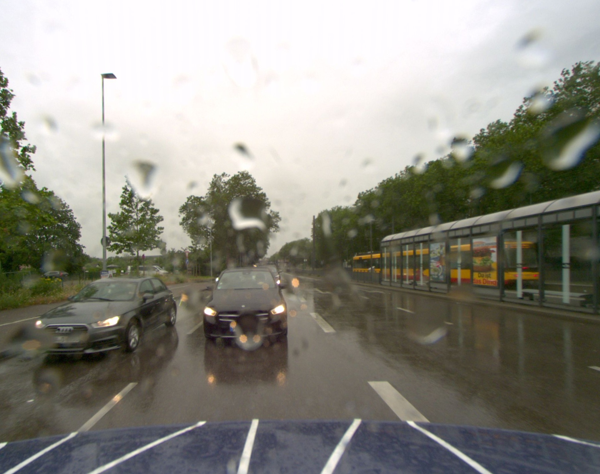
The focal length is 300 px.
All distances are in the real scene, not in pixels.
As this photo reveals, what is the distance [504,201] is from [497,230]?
3179cm

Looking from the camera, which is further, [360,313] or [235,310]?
[360,313]

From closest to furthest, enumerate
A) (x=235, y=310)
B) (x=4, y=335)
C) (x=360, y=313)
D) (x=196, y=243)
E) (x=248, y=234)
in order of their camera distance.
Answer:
(x=235, y=310), (x=4, y=335), (x=360, y=313), (x=196, y=243), (x=248, y=234)

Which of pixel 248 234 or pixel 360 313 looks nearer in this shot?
pixel 360 313

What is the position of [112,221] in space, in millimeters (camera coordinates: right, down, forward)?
(-13541, -1184, 20150)

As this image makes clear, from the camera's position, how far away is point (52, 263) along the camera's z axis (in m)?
43.1

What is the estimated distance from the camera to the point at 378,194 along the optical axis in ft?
197

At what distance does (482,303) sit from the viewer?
11.7 metres

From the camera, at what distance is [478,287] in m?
12.2

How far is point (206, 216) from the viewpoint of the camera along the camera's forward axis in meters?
49.4

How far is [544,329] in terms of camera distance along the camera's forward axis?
307 inches

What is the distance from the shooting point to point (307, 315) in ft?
32.9

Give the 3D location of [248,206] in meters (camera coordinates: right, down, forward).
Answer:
(-8.47, -4.74, 47.78)

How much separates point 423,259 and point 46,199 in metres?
16.7

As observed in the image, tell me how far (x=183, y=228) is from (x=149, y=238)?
30.2m

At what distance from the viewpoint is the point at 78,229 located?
48293mm

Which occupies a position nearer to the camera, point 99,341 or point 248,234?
point 99,341

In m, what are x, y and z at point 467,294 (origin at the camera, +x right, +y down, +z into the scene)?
(7.26, 2.63, 14.55)

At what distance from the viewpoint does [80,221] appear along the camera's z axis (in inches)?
2016

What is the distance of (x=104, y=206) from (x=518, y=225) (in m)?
18.2

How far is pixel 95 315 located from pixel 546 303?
1352 cm

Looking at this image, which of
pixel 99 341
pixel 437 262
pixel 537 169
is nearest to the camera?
pixel 99 341

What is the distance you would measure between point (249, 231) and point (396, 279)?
114ft
